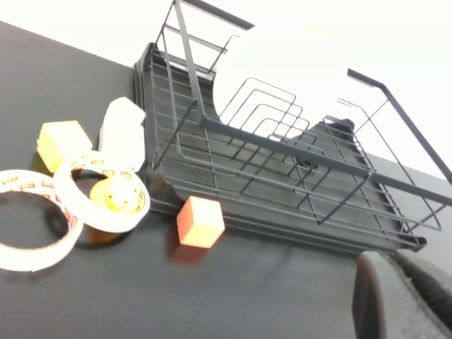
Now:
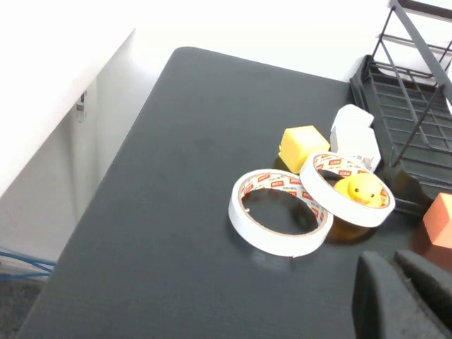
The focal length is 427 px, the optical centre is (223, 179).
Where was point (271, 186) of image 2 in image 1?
[21, 188]
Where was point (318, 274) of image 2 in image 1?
[59, 287]
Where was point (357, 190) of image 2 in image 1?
[110, 197]
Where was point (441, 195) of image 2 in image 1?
[190, 198]
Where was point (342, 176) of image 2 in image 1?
[106, 176]
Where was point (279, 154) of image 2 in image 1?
[37, 148]
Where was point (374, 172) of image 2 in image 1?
[137, 172]
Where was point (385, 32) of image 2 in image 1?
[167, 23]
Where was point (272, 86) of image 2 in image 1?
[43, 63]
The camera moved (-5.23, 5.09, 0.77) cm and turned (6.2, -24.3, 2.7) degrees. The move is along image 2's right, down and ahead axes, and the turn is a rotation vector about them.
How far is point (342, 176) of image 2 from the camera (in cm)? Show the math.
Same point in image 1: (106, 176)
Lens distortion: small
Without the rotation = (106, 176) rotated by (-6.2, 24.3, -2.7) degrees = (292, 224)
Parallax in x = 292 - 342 = -50 px
Pixels from centre = 292 - 223 = 69 px
Depth = (focal length · move right - pixels from centre · move ahead) / parallax = (427 · (-5.23) - 69 · 0.77) / (-50) = (-2233.21 - 53.13) / (-50) = -2286.34 / (-50) = 45.7 cm
